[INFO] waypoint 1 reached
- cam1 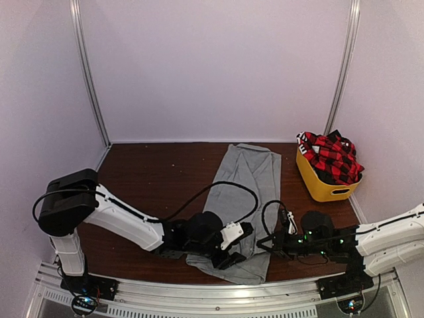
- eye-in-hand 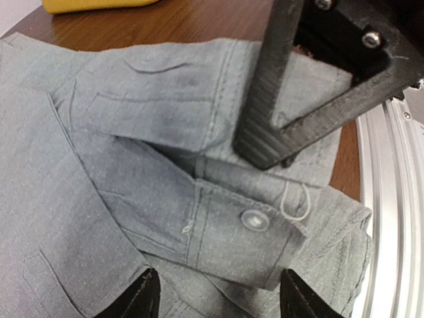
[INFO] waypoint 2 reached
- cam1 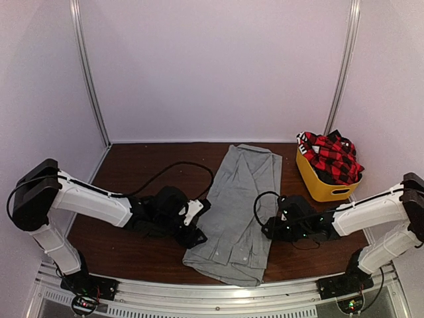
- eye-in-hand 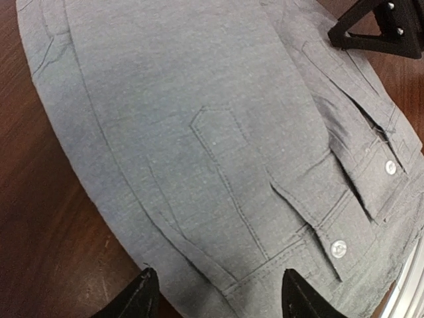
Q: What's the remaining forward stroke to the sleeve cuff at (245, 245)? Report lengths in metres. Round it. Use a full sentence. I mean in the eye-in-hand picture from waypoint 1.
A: Looking down the gripper's axis, the fingertips are behind the sleeve cuff at (245, 245) by 0.01m.
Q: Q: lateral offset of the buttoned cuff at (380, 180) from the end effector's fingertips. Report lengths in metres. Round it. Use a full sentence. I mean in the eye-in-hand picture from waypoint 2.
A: Measured sideways from the fingers, the position of the buttoned cuff at (380, 180) is 0.13m right.
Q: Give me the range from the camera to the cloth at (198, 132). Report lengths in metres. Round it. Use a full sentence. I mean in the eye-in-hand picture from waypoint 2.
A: Looking through the camera, the cloth at (198, 132) is about 0.13m away.
